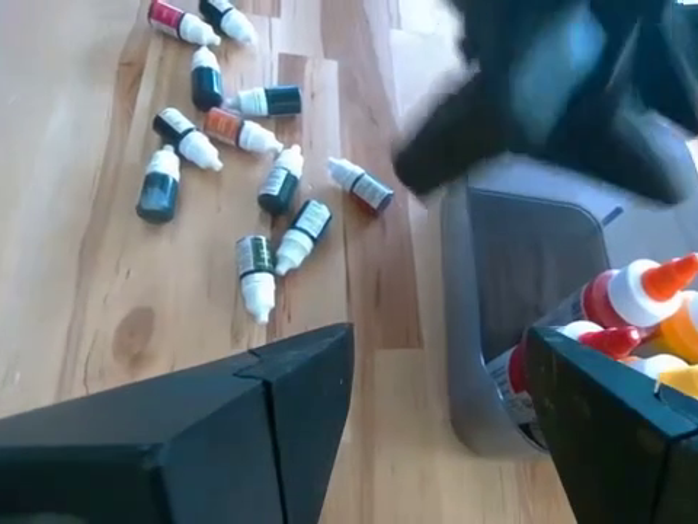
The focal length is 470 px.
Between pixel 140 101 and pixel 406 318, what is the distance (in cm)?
22.1

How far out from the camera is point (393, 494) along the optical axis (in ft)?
0.760

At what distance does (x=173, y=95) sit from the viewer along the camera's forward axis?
325 mm

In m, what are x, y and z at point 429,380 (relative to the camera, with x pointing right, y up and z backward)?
(0.046, -0.066, -0.260)

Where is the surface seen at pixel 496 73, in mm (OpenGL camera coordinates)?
(36, 46, -110)

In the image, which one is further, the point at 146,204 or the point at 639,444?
the point at 146,204

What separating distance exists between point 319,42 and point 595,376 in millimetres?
359

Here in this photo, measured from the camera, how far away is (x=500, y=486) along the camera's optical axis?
23.9 centimetres

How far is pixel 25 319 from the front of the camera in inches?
9.77

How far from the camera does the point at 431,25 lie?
40.3cm

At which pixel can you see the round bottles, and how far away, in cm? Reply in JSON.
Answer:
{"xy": [669, 328], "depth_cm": 18.5}

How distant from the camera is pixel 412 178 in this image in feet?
0.460

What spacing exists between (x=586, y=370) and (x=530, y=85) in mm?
69

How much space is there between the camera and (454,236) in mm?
280

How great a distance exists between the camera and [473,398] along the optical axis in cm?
22.4

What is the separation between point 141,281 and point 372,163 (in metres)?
0.160

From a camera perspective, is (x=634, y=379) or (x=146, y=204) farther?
(x=146, y=204)

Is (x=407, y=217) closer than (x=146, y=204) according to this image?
No
